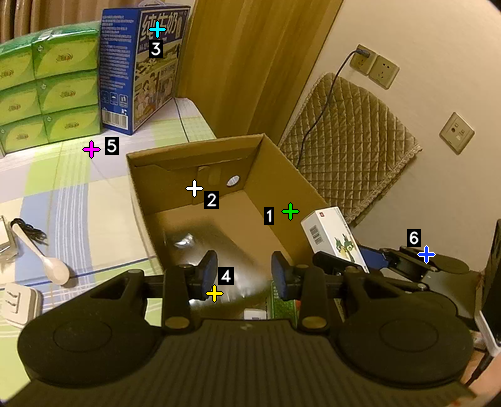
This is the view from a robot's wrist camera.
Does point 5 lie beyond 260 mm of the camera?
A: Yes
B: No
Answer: A: Yes
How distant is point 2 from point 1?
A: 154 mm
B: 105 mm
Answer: A: 154 mm
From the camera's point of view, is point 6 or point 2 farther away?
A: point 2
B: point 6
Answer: A: point 2
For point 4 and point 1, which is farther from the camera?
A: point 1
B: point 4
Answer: A: point 1
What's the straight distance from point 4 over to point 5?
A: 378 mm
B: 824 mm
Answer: A: 378 mm
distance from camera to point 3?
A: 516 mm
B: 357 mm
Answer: B: 357 mm
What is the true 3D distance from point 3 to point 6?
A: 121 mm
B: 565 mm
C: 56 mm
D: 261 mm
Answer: B: 565 mm
